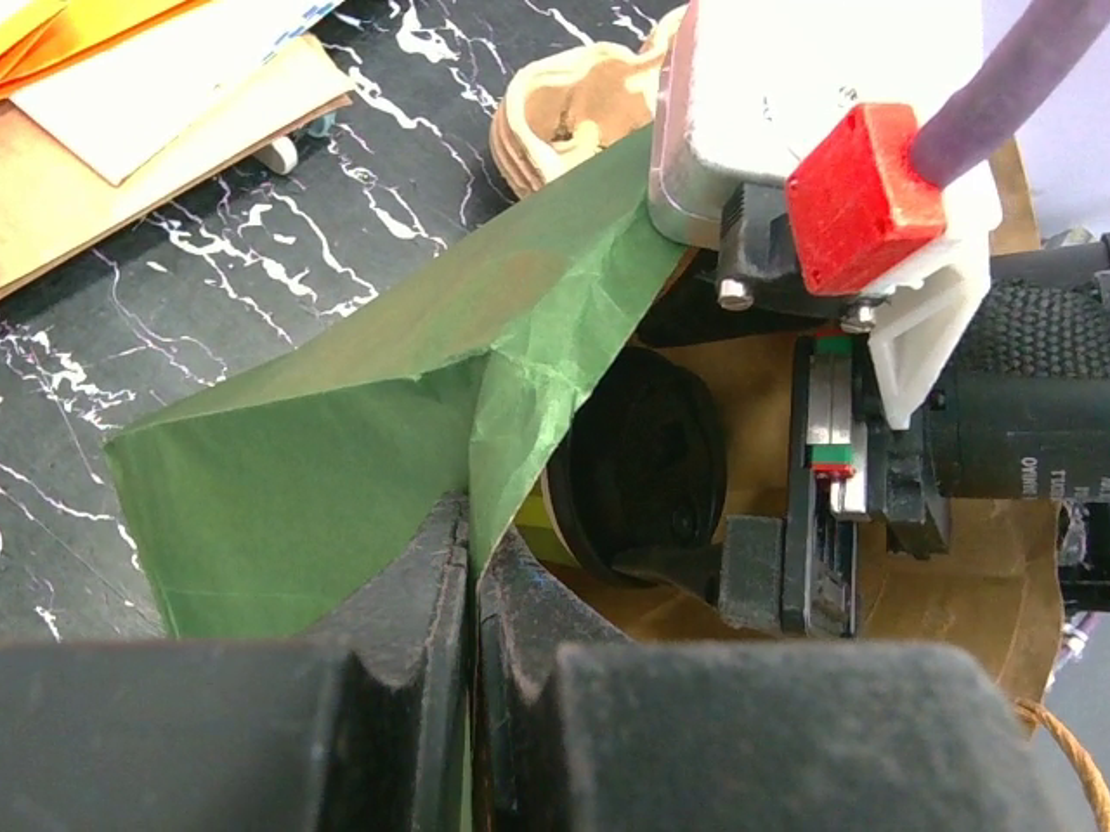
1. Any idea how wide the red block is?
Maybe 0.017 m.
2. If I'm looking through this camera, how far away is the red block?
0.092 m, roughly.
